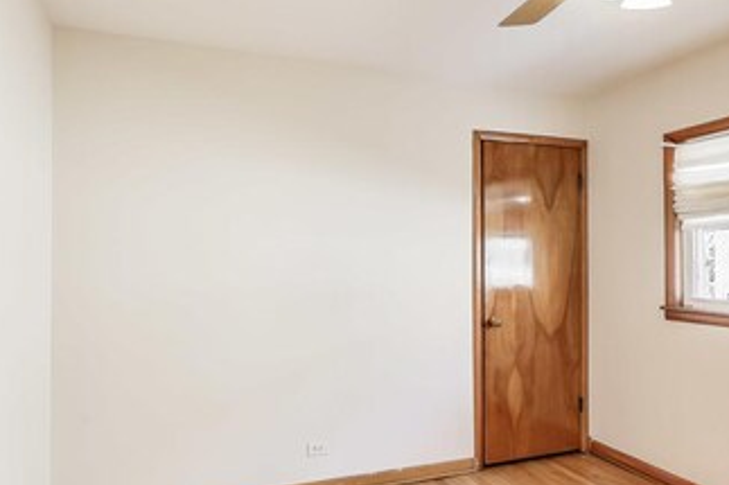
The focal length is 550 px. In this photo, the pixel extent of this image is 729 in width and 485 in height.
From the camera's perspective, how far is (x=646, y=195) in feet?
10.4

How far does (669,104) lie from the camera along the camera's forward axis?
3030 mm

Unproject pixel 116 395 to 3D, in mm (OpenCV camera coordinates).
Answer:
(-1164, 740, 2556)

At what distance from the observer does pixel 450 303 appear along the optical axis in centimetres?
320

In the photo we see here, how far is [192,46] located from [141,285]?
3.92 ft

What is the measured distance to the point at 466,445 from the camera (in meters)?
3.16

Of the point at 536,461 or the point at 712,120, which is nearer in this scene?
the point at 712,120

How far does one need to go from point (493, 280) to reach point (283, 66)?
1701mm

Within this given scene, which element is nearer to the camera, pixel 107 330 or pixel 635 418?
pixel 107 330

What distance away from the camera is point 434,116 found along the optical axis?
327cm

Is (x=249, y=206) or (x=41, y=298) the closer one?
(x=41, y=298)

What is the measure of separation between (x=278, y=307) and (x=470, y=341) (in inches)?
46.5

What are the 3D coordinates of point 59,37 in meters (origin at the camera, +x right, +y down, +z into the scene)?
(-1.37, -0.91, 2.65)

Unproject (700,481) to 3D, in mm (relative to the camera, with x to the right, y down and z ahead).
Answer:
(1765, 1261, 2673)

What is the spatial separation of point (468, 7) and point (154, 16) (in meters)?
1.35

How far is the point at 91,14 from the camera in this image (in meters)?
2.52

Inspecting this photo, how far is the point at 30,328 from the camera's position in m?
2.18

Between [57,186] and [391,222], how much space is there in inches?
64.6

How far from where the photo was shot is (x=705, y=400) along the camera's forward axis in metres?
2.70

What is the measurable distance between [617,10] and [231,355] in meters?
2.36

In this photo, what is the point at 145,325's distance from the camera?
2.63 m
